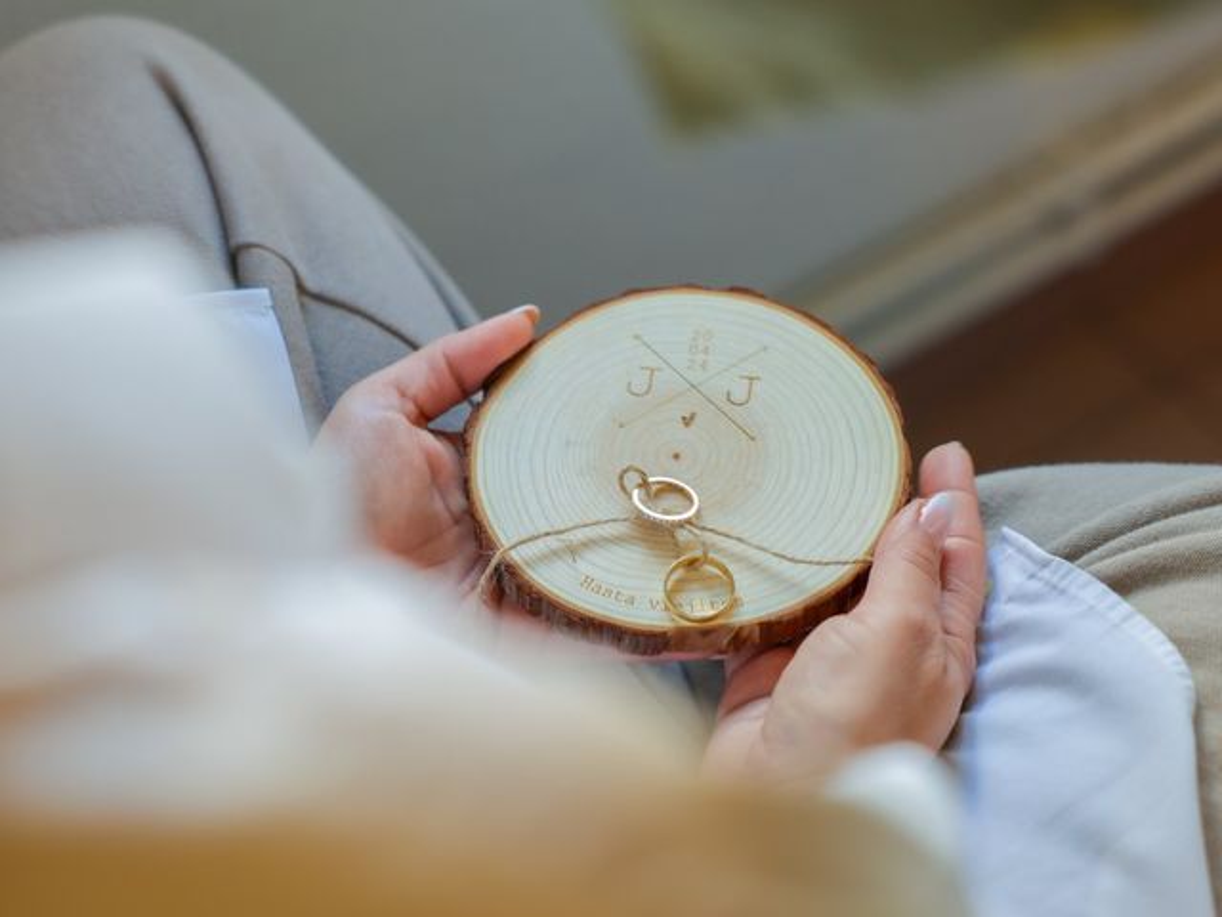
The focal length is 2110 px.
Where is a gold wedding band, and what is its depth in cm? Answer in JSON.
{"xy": [703, 604], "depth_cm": 57.7}
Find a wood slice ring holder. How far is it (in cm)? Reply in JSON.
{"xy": [701, 436], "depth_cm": 60.9}
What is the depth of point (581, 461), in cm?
60.5
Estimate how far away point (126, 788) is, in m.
0.383
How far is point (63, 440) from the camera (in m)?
0.415
